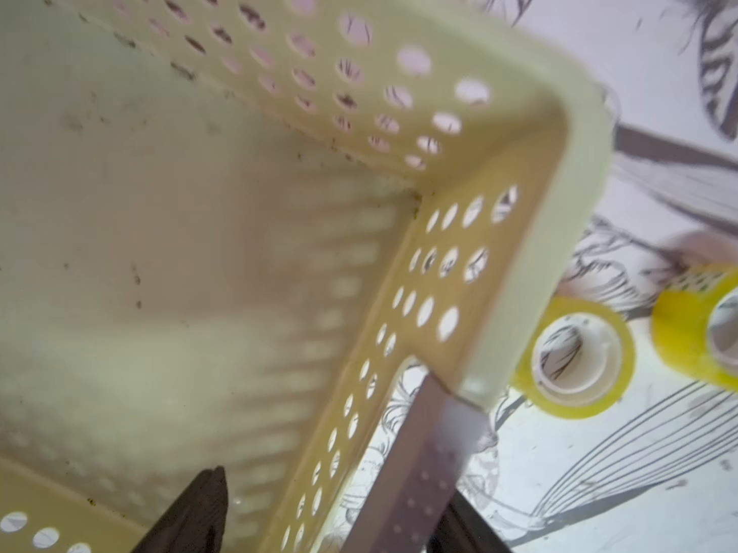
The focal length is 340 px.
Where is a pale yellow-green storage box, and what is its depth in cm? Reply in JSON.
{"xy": [210, 209], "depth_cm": 14.9}
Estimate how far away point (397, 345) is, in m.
0.11
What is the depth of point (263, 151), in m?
0.15
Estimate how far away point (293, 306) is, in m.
0.15
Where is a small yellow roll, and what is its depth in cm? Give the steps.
Location: (575, 370)
Edge pixels: (553, 414), (606, 307)
Size in the image = sqrt((606 - 553)**2 + (414 - 307)**2) = 119 px
Physical size ~ 4.7 cm
Depth = focal length * physical size / size in the image = 340 * 4.7 / 119 = 13.4 cm
